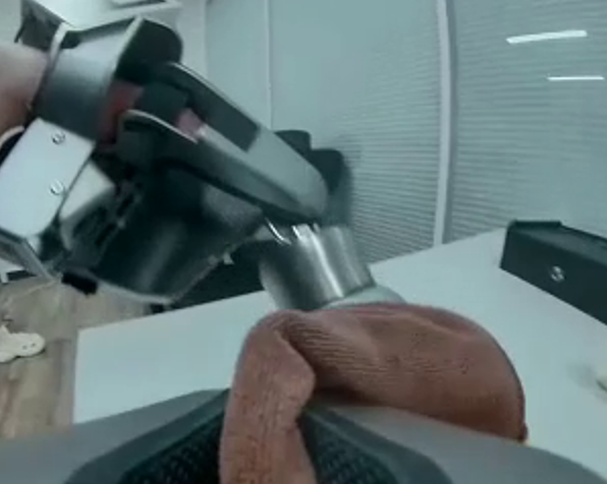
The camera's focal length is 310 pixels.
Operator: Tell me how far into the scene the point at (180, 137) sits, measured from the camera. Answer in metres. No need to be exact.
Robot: Roughly 0.12 m.
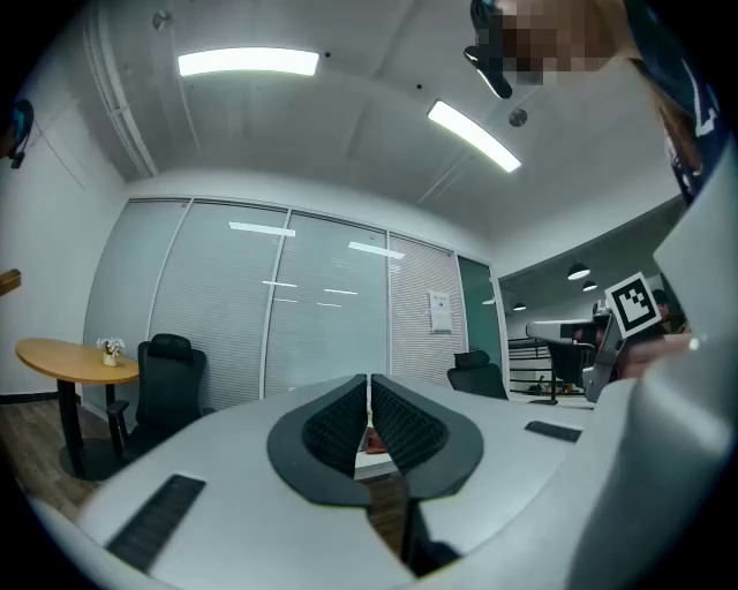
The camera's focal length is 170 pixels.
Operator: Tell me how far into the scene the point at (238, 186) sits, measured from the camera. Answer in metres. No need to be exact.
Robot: Roughly 1.44 m.
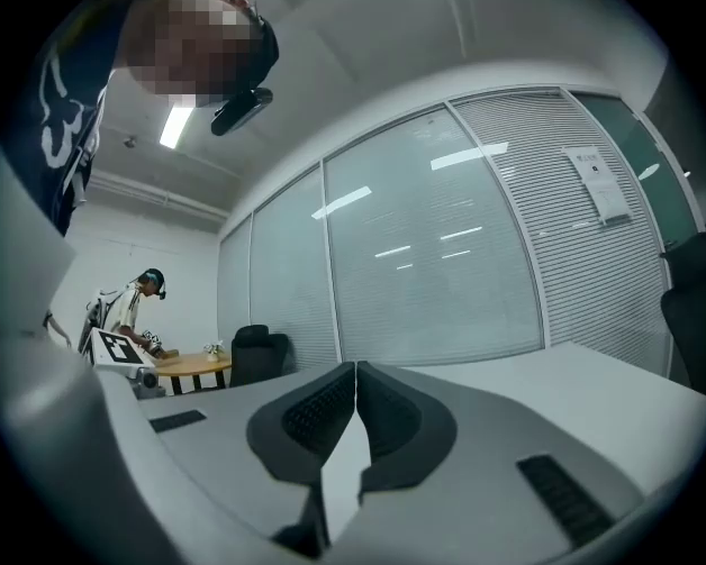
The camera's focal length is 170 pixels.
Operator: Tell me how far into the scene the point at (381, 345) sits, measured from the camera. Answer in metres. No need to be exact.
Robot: Roughly 0.89 m.
